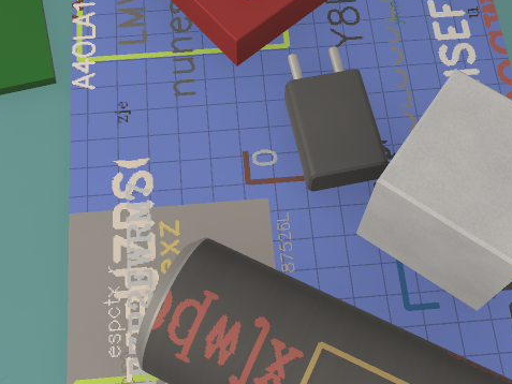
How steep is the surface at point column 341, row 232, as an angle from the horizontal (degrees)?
about 0 degrees
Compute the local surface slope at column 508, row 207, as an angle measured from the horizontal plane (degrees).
about 0 degrees
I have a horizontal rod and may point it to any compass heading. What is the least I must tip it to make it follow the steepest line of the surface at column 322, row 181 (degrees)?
about 90 degrees
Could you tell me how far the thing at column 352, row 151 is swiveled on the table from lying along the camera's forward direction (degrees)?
about 13 degrees
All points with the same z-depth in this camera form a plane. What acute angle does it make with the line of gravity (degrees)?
about 67 degrees
